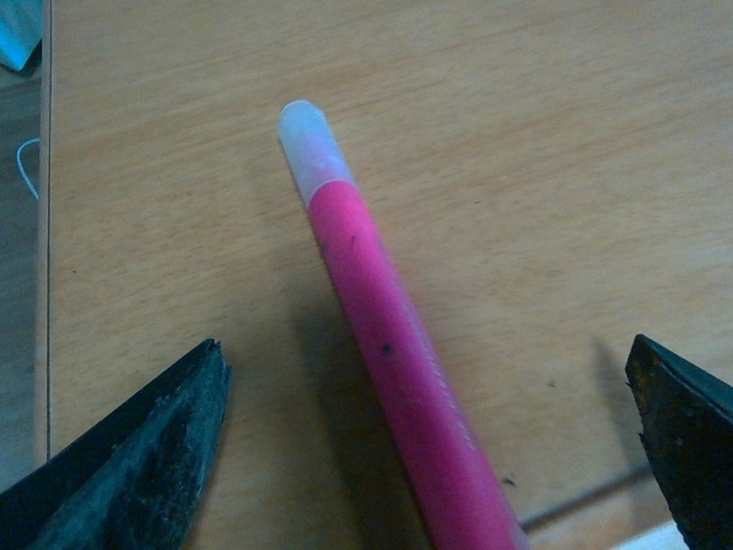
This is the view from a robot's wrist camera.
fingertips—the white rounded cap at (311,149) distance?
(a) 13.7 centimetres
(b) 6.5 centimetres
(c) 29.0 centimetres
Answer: b
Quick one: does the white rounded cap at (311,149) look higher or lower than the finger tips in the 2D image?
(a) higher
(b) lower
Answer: a
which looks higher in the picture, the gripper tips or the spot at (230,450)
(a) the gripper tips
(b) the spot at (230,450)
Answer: a
